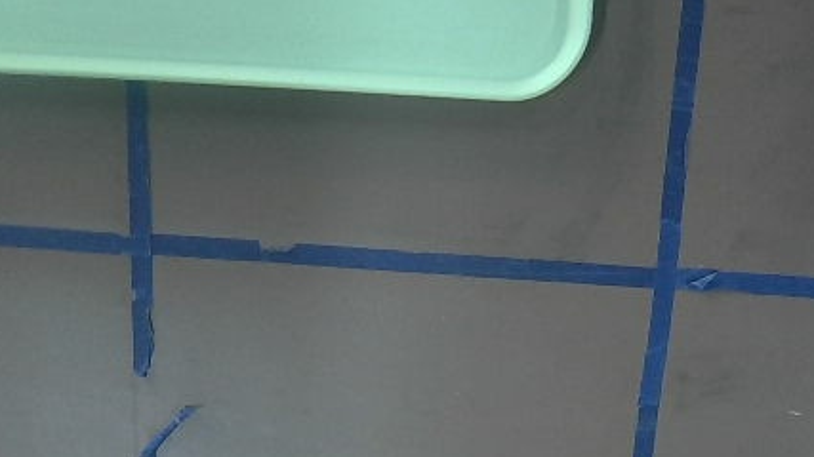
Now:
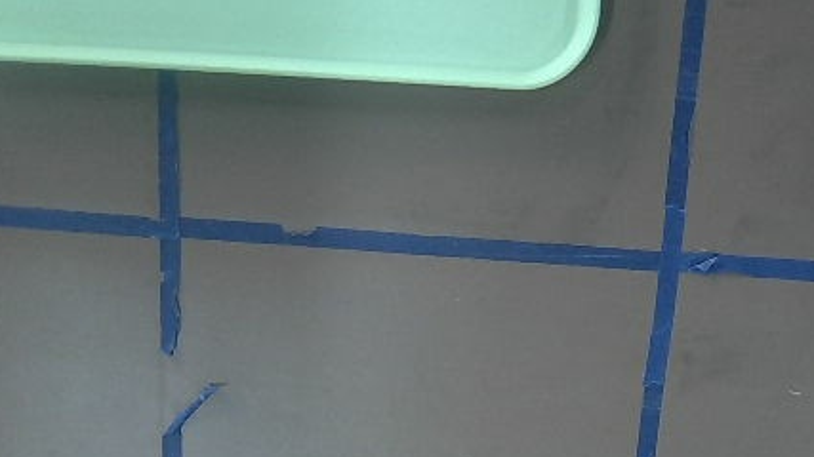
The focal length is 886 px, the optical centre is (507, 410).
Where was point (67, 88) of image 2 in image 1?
[31, 98]
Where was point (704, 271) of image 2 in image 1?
[701, 288]
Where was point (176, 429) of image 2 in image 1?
[151, 453]
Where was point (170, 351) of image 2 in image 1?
[143, 372]
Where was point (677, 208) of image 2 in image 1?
[673, 223]
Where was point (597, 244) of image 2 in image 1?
[590, 261]
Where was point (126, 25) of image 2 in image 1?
[92, 32]
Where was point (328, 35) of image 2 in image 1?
[306, 42]
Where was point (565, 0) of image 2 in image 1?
[555, 6]
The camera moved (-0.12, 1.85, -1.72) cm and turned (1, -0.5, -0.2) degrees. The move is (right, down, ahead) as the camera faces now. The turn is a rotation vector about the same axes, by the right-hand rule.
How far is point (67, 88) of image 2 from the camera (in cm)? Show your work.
In image 1: (31, 98)
Lens distortion: small
Corrected for the turn = (31, 98) rotated by (-1, 0.5, 0.2) degrees = (45, 115)
Parallax in y = 115 - 88 = 27 px
Pixels from centre = 115 - 410 = -295 px
Depth = (focal length * move down - pixels from centre * move ahead) / parallax = (886 * 1.85 - (-295) * (-1.72)) / 27 = (1639.1 - 507.4) / 27 = 1131.7 / 27 = 41.9 cm
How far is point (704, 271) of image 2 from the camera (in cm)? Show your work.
In image 1: (701, 288)
Lens distortion: small
Corrected for the turn = (701, 288) rotated by (-1, 0.5, 0.2) degrees = (709, 304)
Parallax in y = 304 - 271 = 33 px
Pixels from centre = 304 - 410 = -106 px
Depth = (focal length * move down - pixels from centre * move ahead) / parallax = (886 * 1.85 - (-106) * (-1.72)) / 33 = (1639.1 - 182.32) / 33 = 1456.78 / 33 = 44.1 cm
